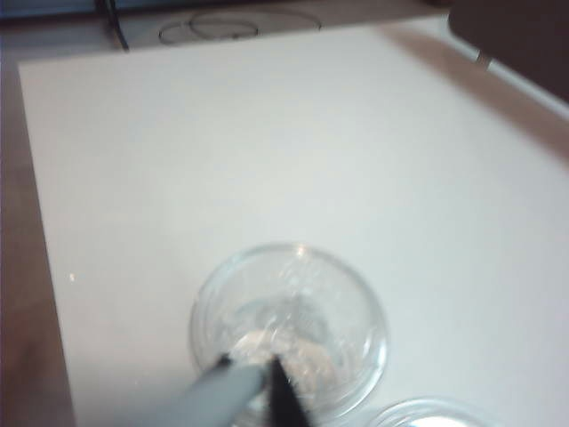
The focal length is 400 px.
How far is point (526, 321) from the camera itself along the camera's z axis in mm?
351

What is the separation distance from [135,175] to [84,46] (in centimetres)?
212.4

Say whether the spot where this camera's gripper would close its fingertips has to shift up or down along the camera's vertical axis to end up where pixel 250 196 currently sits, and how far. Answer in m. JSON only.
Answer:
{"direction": "up", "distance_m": 0.054}

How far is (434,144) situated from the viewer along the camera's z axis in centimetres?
52.6

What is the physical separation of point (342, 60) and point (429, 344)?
49.5 cm

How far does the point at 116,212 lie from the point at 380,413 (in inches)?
11.46

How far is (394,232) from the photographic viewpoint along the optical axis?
1.345 feet

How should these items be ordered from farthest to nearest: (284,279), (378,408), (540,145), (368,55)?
(368,55) > (540,145) > (378,408) > (284,279)

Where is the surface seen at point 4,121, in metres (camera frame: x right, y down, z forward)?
(-1.144, -0.365, 1.627)

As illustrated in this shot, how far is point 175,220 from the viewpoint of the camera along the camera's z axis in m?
0.39

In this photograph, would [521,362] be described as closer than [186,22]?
Yes

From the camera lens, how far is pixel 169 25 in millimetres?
2393

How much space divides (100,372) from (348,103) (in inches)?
17.79

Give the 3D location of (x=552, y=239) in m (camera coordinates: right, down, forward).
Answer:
(0.275, 0.029, 0.425)

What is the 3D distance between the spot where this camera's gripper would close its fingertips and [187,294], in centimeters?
25.5

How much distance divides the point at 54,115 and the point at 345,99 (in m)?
0.38

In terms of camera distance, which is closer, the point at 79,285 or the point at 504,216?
the point at 79,285

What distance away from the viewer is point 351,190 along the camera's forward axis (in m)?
0.45

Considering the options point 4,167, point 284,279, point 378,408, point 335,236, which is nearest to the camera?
point 284,279

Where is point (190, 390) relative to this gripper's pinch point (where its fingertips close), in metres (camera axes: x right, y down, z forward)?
(-0.060, 0.087, 0.189)

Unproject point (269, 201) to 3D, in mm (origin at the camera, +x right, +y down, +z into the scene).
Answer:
(-21, -11, 424)

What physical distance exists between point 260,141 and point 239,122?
0.158 feet

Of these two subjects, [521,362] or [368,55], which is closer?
[521,362]

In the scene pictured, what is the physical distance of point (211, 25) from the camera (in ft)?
8.04

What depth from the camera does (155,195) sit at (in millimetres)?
413

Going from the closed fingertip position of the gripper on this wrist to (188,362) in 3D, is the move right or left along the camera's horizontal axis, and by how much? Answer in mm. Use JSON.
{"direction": "left", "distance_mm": 65}

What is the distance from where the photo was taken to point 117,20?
234.1 cm
